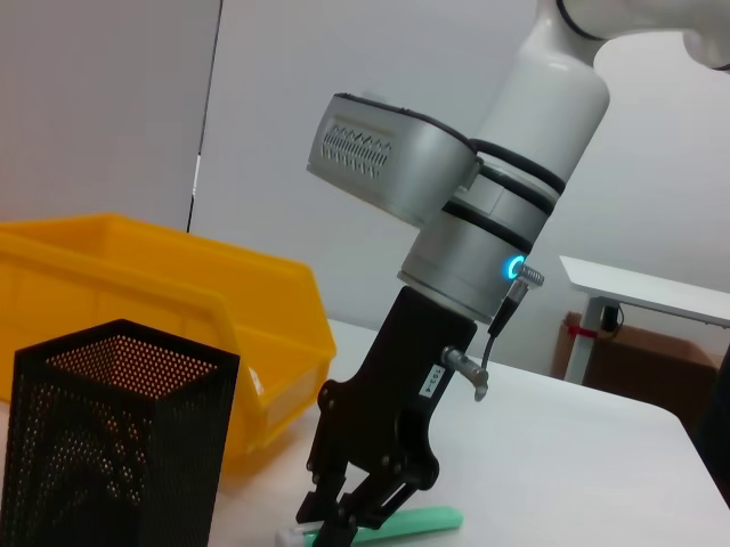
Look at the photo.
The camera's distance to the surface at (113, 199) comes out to 69.4 centimetres.
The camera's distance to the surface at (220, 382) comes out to 33.0 centimetres.
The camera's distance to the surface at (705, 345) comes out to 278.9 centimetres.
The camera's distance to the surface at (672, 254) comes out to 262.0 centimetres.
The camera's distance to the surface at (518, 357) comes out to 278.7 centimetres.
